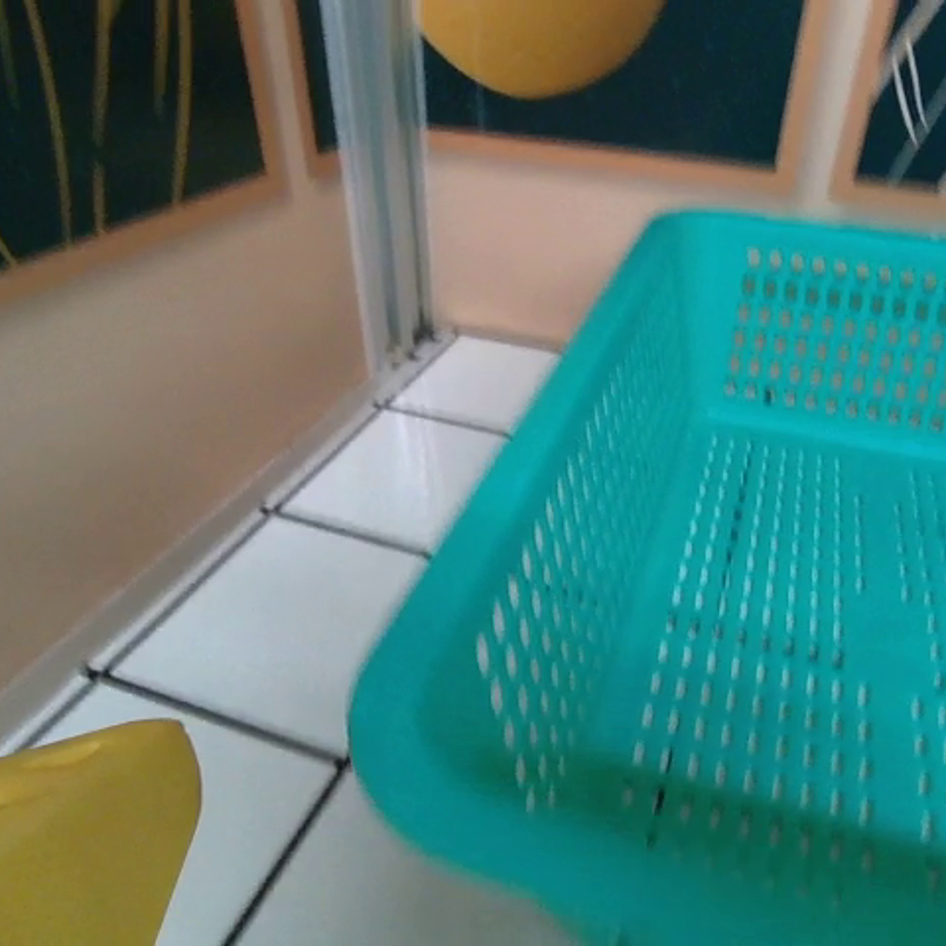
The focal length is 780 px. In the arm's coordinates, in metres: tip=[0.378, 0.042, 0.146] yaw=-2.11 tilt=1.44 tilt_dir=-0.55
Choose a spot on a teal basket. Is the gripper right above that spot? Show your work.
Teal basket: pixel (842, 501)
Going straight down, the gripper lands at: (566, 921)
Offset right in the picture ≈ 0.134 m
Offset up in the picture ≈ 0.241 m
Picture right, in the arm's axes = (cos(yaw), sin(yaw)) = (cos(-2.11), sin(-2.11)) = (-0.513, -0.858)
Picture up, in the arm's axes = (-sin(yaw), cos(yaw)) = (0.858, -0.513)
Move = offset right × picture right + offset up × picture up = 0.134 × (-0.513, -0.858) + 0.241 × (0.858, -0.513) = (0.138, -0.239) m
New position = tip + move = (0.378, 0.042) + (0.138, -0.239) = (0.516, -0.197) m
Length of the move = √(0.138² + (-0.239)²) = 0.276 m
Lined up (within 0.02 m)? 0.276 ≥ 0.02, so no
